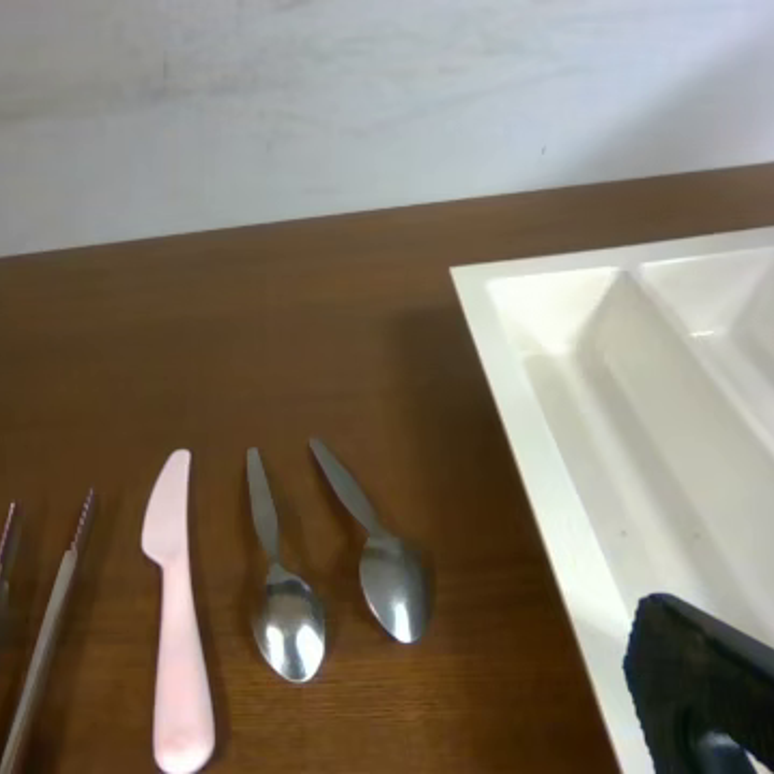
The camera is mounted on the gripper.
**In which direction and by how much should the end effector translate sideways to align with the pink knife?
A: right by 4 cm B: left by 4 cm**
B

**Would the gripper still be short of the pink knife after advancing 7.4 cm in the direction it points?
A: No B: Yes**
B

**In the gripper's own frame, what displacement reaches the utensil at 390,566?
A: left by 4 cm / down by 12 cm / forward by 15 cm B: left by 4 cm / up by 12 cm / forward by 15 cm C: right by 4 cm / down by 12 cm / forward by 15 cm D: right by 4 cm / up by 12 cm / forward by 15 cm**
C

